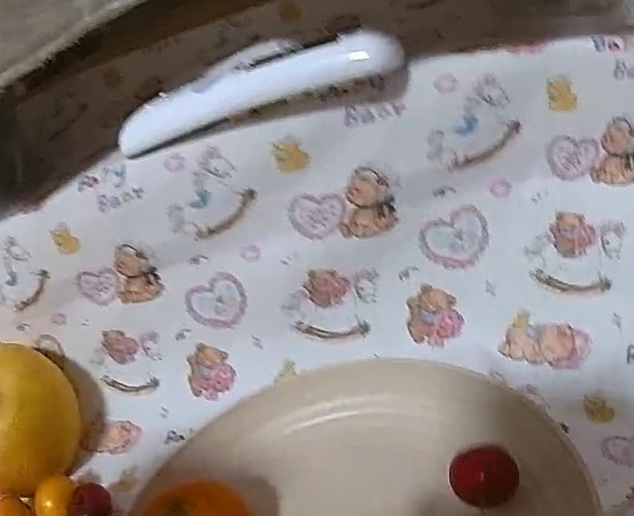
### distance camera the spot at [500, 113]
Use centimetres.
24.9 cm

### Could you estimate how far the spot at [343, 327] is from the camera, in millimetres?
302 mm

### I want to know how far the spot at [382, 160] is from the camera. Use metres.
0.262 m

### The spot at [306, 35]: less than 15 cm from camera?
No

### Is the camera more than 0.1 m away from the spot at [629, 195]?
Yes

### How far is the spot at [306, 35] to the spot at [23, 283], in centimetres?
22.6 cm

